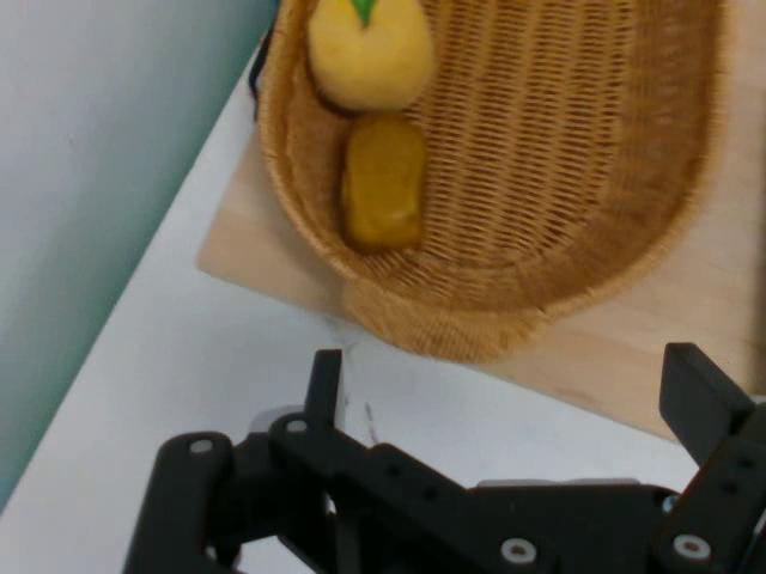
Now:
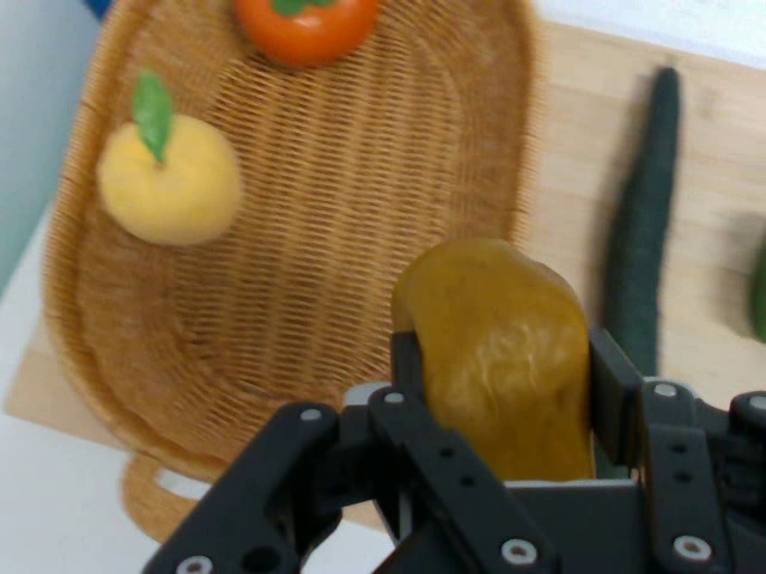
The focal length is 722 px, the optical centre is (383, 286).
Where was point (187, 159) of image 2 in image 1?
[395, 19]
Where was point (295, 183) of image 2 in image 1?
[474, 65]
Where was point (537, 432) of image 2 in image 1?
out of view
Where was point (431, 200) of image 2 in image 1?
[611, 81]
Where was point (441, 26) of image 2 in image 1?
out of view
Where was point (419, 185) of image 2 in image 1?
[599, 68]
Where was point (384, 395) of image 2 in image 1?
on the gripper
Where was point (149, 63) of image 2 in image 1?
out of view
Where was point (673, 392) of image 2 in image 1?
out of view
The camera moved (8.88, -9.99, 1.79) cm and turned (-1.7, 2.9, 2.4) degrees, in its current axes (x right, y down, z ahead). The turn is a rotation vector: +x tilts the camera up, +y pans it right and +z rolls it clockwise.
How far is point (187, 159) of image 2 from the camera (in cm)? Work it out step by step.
Same point in image 1: (395, 19)
Lens distortion: small
With the camera's turn undone = (395, 19) rotated by (1.7, -2.9, -2.4) degrees = (347, -5)
Parallax in y = -5 - 159 = -164 px
Pixels from centre = -5 - 286 = -291 px
Depth = (focal length · move down - pixels from centre · move ahead) / parallax = (722 · (-9.99) - (-291) · 1.79) / (-164) = (-7212.78 - (-520.89)) / (-164) = -6691.89 / (-164) = 40.8 cm
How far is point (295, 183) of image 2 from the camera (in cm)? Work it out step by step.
Same point in image 1: (474, 65)
Lens distortion: small
With the camera's turn undone = (474, 65) rotated by (1.7, -2.9, -2.4) degrees = (428, 40)
Parallax in y = 40 - 183 = -143 px
Pixels from centre = 40 - 286 = -246 px
Depth = (focal length · move down - pixels from centre · move ahead) / parallax = (722 · (-9.99) - (-246) · 1.79) / (-143) = (-7212.78 - (-440.34)) / (-143) = -6772.44 / (-143) = 47.4 cm
